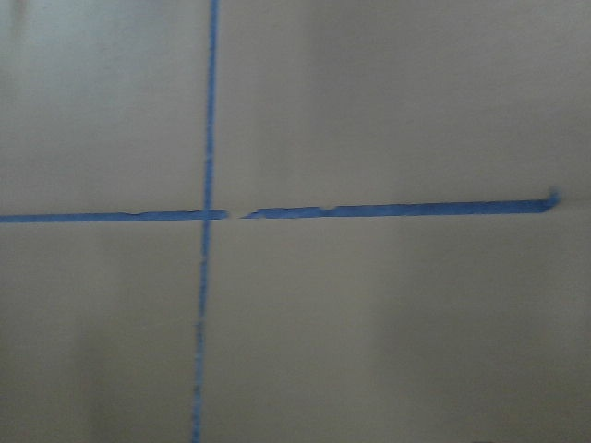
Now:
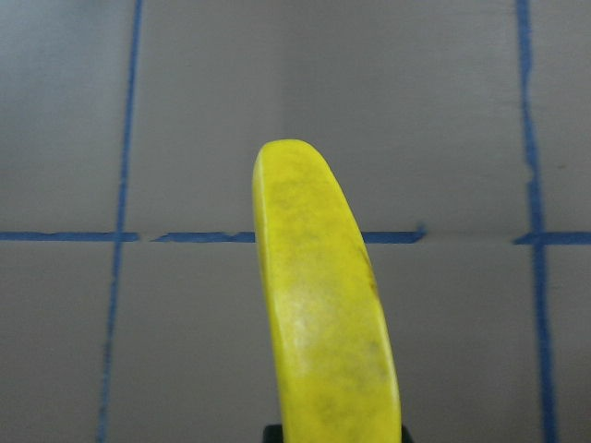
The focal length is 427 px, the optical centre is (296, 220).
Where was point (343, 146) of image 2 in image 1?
[454, 106]
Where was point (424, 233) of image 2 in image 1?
[556, 200]
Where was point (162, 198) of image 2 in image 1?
[251, 173]
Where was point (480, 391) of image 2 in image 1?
out of view
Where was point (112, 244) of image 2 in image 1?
[200, 222]
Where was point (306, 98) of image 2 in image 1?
[407, 55]
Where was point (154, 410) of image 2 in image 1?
[252, 391]
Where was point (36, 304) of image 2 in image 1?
[127, 283]
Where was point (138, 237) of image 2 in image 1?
[226, 215]
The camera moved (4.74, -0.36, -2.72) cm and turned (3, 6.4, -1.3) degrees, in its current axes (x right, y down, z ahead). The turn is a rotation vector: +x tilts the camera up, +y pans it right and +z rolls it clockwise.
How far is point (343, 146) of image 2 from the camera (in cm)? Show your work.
In image 1: (454, 106)
Lens distortion: small
With the camera's turn undone = (454, 106) rotated by (-3, -6.4, 1.3) degrees = (402, 136)
Shift in x = 402 - 343 = 59 px
Pixels from centre = 402 - 296 = 106 px
Depth = (focal length * move right - pixels from centre * move ahead) / shift = (427 * 4.74 - 106 * (-2.72)) / 59 = (2023.98 - (-288.32)) / 59 = 2312.3 / 59 = 39.2 cm
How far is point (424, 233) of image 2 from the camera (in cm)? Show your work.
In image 1: (556, 200)
Lens distortion: small
With the camera's turn undone = (556, 200) rotated by (-3, -6.4, 1.3) degrees = (495, 228)
Shift in x = 495 - 424 = 71 px
Pixels from centre = 495 - 296 = 199 px
Depth = (focal length * move right - pixels from centre * move ahead) / shift = (427 * 4.74 - 199 * (-2.72)) / 71 = (2023.98 - (-541.28)) / 71 = 2565.26 / 71 = 36.1 cm
